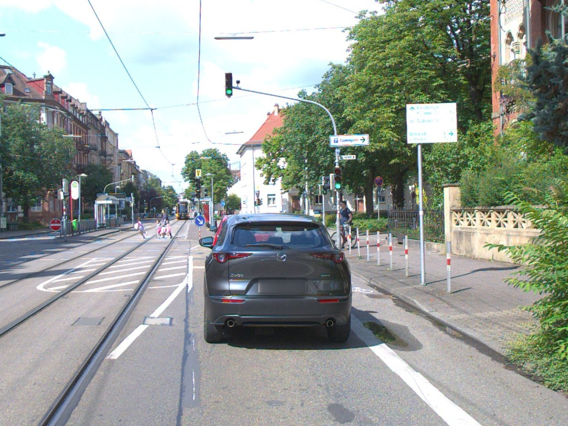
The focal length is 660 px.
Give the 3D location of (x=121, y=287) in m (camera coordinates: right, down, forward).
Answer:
(-3.36, 1.47, 13.60)

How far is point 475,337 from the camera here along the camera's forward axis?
8.86 meters

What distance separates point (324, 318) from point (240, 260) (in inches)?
44.6

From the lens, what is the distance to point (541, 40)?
11.6m

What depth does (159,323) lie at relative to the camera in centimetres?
941

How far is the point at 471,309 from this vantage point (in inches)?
424

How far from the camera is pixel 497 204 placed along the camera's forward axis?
1744 centimetres

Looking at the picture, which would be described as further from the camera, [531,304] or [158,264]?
[158,264]

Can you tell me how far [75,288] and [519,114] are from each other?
31.6 feet

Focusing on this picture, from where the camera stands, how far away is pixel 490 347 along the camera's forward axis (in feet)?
27.0

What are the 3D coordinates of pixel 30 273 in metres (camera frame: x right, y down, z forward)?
(-6.74, 1.53, 17.42)

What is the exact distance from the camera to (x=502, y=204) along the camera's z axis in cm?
1722

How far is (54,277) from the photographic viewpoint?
16.2m

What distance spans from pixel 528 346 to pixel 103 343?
4.69 m

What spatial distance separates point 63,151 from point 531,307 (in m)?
68.6

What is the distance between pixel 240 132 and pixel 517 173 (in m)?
44.0

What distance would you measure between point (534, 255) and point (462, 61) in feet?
91.8

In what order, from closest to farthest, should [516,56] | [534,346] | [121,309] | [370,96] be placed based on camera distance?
[534,346] < [121,309] < [516,56] < [370,96]

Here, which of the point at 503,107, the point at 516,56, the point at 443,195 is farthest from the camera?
the point at 516,56

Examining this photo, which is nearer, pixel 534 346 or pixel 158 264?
pixel 534 346

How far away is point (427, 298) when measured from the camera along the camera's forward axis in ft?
38.4

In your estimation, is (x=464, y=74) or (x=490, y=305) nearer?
(x=490, y=305)

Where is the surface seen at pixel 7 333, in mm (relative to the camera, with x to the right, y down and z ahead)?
(-3632, 1512, 8597)
